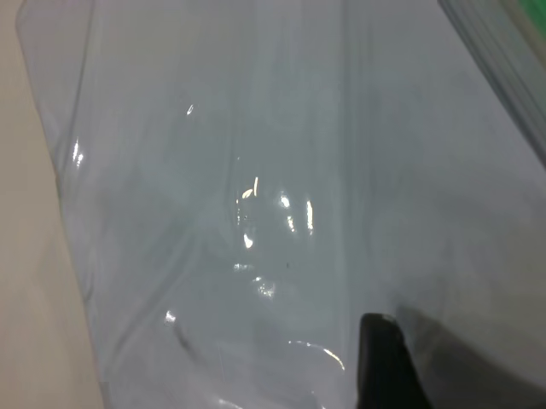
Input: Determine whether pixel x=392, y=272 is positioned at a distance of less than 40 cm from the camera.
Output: Yes
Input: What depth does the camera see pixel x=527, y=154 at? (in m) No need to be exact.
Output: Close to 0.13 m.
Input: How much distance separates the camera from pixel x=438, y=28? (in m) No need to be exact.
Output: Roughly 0.15 m from the viewpoint.
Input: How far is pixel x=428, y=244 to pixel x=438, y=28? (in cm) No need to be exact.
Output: Close to 6 cm.
